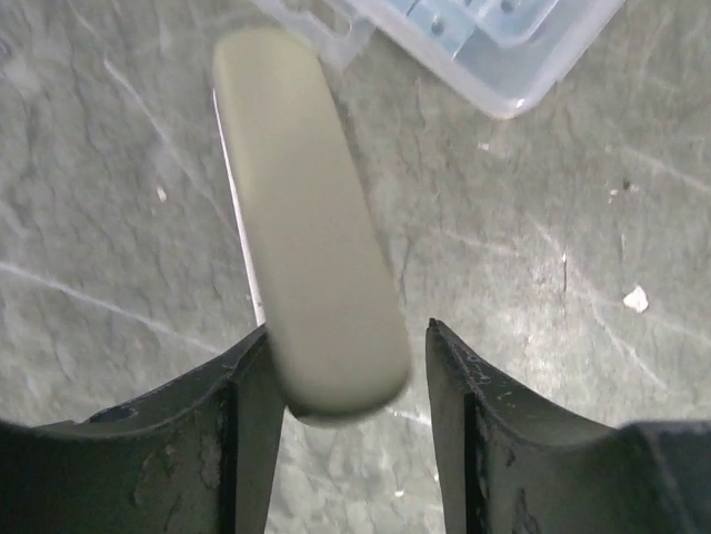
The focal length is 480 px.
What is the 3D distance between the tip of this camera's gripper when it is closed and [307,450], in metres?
0.080

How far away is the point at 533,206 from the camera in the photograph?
17.1 centimetres

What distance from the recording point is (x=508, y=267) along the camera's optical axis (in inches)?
6.99

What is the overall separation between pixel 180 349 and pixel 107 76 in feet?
0.332

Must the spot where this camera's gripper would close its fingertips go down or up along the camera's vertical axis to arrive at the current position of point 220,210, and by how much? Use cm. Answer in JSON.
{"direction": "up", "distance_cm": 3.9}

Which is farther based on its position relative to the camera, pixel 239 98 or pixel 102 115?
pixel 102 115

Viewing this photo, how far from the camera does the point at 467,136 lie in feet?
0.545

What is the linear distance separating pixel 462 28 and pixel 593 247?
9.1cm

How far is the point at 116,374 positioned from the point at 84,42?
0.398 feet

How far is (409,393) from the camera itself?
0.192m

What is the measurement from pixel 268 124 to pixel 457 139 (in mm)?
66

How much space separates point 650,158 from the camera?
166 mm

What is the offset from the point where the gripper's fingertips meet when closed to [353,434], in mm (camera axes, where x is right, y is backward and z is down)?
(-2, -48, 51)

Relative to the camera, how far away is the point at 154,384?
19.5 centimetres

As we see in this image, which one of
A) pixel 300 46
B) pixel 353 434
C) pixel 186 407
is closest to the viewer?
pixel 186 407

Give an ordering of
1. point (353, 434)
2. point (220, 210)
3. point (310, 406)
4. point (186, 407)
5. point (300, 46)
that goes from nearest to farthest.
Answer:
point (186, 407) → point (310, 406) → point (300, 46) → point (220, 210) → point (353, 434)

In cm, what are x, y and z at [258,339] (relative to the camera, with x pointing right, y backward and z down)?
(-2.4, -12.1, 1.8)

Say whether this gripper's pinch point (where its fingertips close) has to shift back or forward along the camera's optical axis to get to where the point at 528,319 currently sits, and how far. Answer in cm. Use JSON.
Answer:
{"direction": "forward", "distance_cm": 3.3}

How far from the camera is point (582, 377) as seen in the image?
0.188 metres

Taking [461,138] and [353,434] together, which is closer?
[461,138]

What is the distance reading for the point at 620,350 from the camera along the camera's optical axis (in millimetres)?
185

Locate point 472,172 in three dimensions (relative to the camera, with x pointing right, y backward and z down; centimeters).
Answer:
(4.2, -16.9, -3.3)

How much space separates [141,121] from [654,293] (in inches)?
7.82

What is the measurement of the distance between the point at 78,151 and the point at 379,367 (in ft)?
0.431

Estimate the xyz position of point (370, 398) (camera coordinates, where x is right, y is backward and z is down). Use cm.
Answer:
(0.4, -12.6, 3.5)

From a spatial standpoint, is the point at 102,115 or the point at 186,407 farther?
the point at 102,115

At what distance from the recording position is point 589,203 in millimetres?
170
